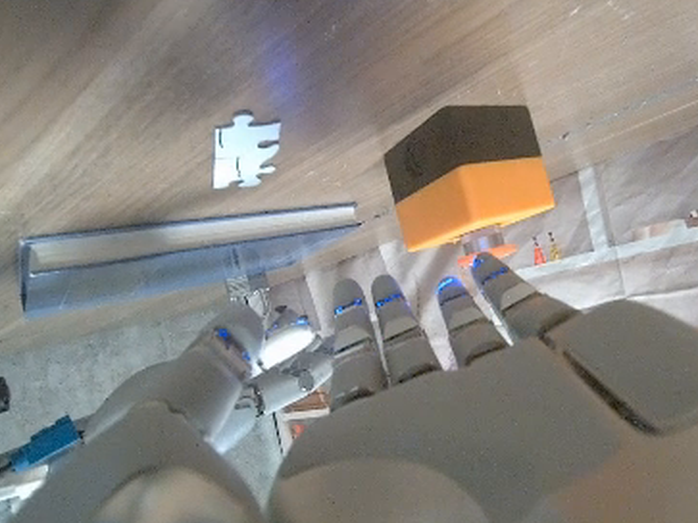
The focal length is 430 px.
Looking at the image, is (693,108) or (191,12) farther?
(693,108)

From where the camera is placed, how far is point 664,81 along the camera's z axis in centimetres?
36.9

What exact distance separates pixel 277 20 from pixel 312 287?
2.801ft

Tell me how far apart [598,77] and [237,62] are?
27.1 cm

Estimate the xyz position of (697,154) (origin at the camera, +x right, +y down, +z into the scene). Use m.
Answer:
(0.514, -0.145, 0.568)

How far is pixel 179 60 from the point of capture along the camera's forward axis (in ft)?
0.524

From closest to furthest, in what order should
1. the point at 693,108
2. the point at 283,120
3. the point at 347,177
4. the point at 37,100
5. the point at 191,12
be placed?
the point at 191,12 → the point at 37,100 → the point at 283,120 → the point at 347,177 → the point at 693,108

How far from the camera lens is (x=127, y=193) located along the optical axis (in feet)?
0.901

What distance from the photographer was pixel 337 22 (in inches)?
6.22

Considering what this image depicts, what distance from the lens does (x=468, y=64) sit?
222mm

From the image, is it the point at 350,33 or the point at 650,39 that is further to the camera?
the point at 650,39

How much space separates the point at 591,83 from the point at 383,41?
0.221 meters

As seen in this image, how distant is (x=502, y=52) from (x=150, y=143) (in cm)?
17.9

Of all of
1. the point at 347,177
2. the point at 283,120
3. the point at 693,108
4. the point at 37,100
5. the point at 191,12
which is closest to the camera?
the point at 191,12

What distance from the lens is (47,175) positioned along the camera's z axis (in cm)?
22.4

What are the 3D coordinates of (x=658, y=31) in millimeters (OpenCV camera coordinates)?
(194, -132, 244)

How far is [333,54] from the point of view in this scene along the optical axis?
0.180 m

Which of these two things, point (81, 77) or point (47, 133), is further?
point (47, 133)

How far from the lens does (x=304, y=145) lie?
27.6 centimetres

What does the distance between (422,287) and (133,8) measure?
0.705m

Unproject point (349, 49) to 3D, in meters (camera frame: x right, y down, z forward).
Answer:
(0.001, -0.080, 0.179)

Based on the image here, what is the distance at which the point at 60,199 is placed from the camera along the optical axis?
0.255 meters

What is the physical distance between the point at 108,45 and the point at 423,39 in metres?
0.117
